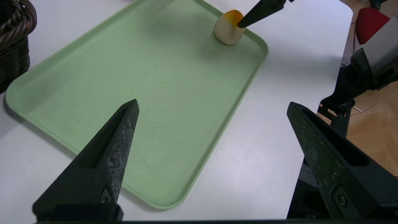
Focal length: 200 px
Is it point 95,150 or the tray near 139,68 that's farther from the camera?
The tray near 139,68.
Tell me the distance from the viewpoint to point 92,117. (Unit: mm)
274 millimeters.
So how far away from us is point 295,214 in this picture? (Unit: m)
0.370 meters.
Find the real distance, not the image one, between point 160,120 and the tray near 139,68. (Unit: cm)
9.8 centimeters.
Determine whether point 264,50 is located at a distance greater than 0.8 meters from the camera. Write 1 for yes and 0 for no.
0
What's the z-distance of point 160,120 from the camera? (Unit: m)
0.296 meters.
